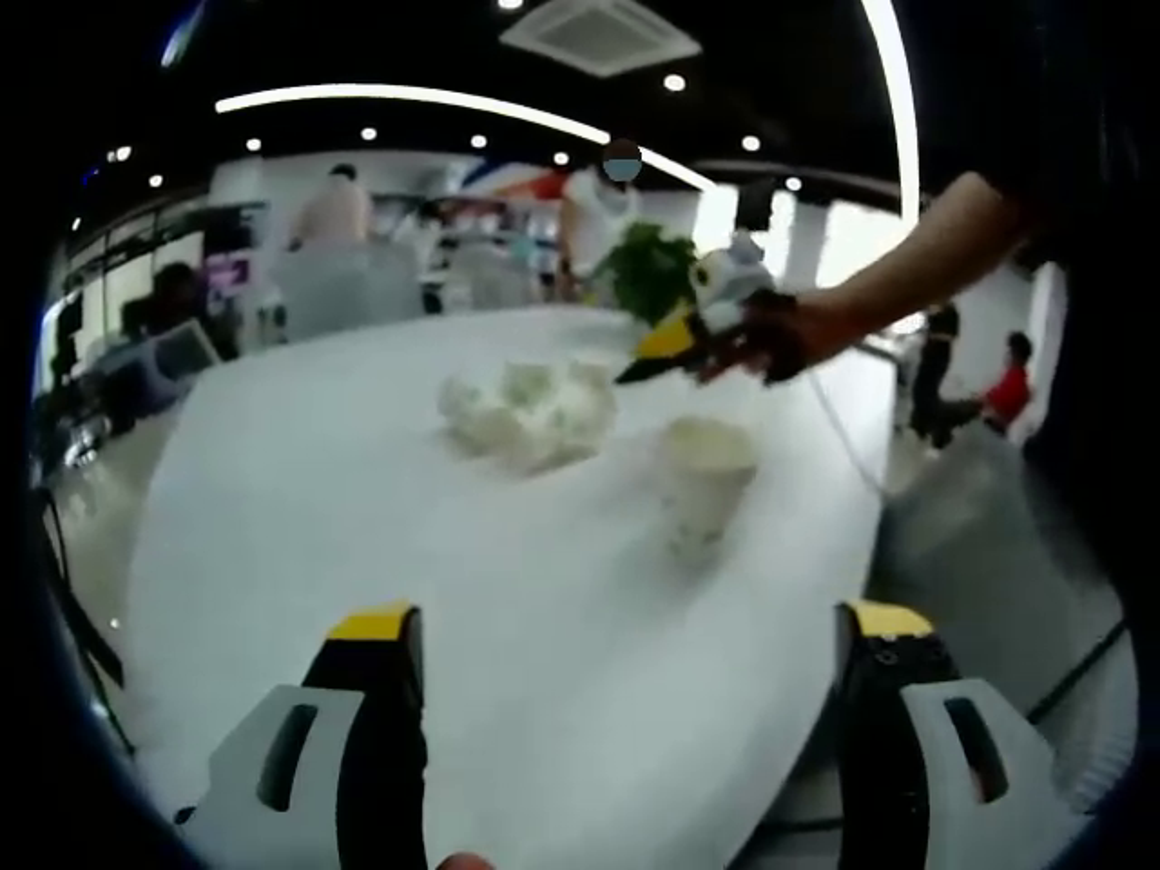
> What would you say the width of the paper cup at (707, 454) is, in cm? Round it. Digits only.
5
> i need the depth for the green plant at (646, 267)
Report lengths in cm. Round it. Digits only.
79
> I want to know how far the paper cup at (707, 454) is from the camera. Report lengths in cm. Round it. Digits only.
23
